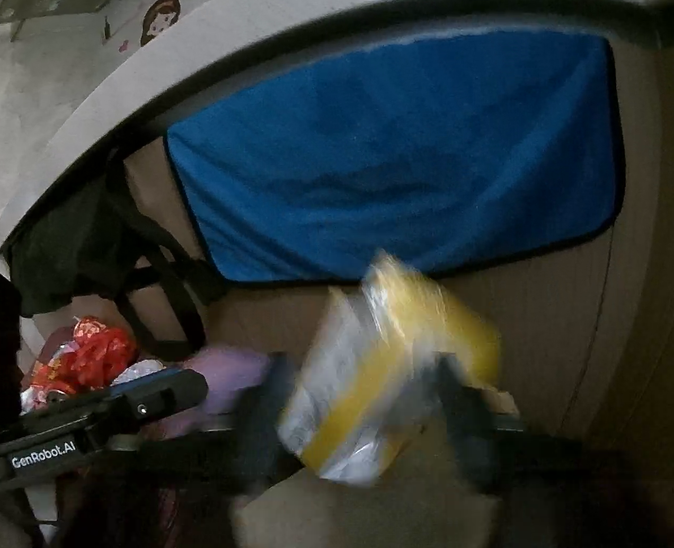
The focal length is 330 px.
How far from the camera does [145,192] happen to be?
29.3cm

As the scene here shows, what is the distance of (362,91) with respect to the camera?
18.9 centimetres

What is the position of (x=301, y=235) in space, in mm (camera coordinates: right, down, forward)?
(-28, -30, 252)

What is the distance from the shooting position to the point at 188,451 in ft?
0.238

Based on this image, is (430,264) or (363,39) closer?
(363,39)

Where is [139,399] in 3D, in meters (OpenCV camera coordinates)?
(-0.097, 0.060, 0.129)

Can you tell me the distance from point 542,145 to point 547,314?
14.9 cm

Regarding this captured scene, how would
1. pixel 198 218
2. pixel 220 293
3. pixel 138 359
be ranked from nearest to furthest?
pixel 198 218 → pixel 220 293 → pixel 138 359

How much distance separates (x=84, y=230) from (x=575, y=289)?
54.3 centimetres

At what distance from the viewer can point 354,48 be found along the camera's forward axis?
0.183 meters

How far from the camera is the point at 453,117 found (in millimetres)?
181

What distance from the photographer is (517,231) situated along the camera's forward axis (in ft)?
0.674

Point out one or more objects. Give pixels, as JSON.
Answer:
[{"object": "yellow snack packet", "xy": [378, 382]}]

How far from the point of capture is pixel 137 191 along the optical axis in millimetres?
296

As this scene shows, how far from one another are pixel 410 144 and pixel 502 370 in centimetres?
23.0

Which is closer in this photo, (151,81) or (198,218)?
(151,81)

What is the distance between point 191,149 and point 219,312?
180 mm

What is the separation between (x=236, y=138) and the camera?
0.749ft
